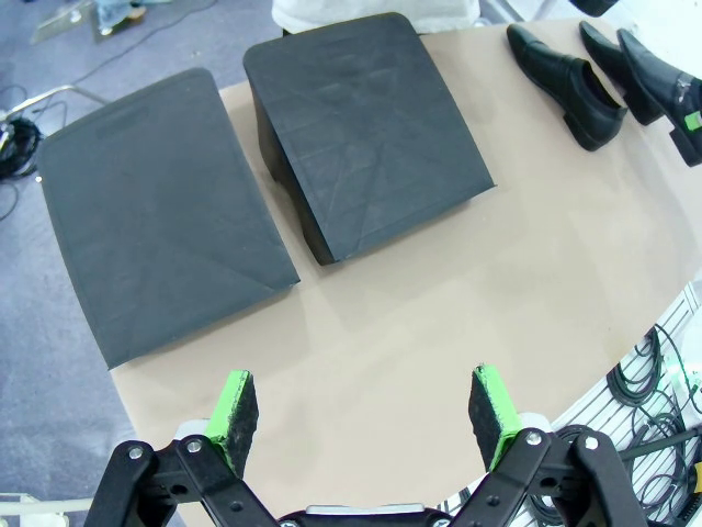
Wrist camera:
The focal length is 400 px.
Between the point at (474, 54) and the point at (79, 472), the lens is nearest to the point at (474, 54).
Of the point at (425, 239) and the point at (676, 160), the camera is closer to the point at (425, 239).
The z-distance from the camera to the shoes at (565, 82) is 518 mm.
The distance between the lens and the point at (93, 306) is 326 mm.
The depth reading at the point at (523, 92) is 574 mm.
